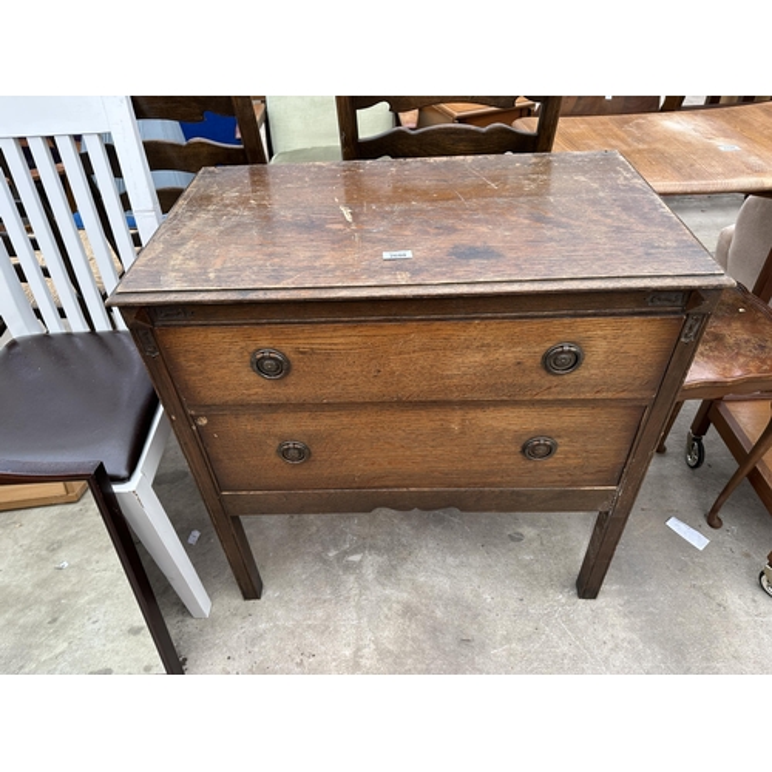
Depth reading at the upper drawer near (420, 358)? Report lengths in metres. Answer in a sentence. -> That's 0.978 m.
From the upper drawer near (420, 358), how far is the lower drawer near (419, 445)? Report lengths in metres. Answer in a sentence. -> It's about 0.167 m.
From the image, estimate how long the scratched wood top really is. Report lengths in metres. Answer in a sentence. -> I'd guess 0.736 m.
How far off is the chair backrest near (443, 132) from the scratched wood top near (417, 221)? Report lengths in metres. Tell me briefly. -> 0.364 m
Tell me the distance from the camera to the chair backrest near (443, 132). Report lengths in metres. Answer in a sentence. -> The chair backrest near (443, 132) sits about 1.319 m away.
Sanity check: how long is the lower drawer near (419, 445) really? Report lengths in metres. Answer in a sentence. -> I'd guess 0.633 m.
